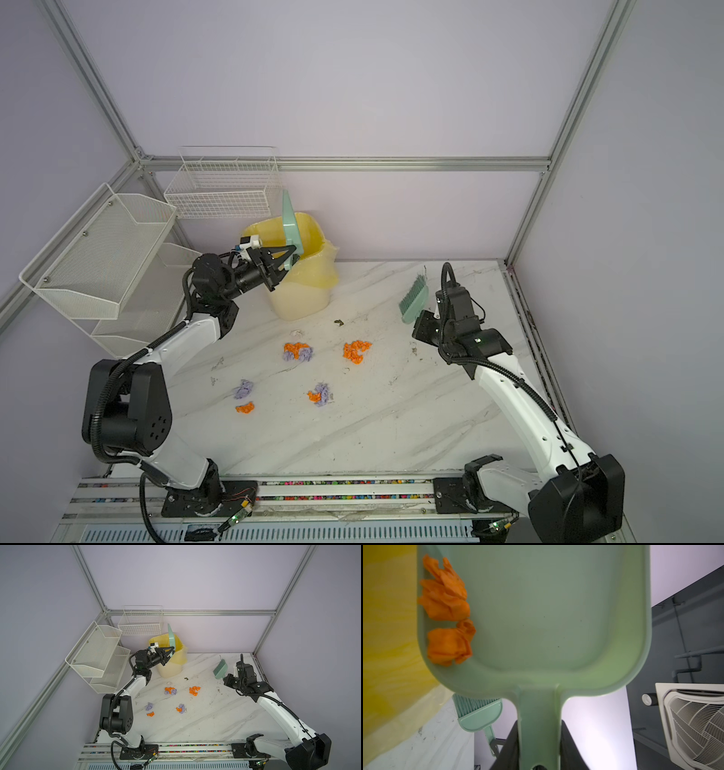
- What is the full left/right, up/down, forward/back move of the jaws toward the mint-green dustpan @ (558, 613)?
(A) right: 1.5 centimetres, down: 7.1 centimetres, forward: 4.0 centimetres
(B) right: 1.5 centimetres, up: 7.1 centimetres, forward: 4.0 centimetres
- B
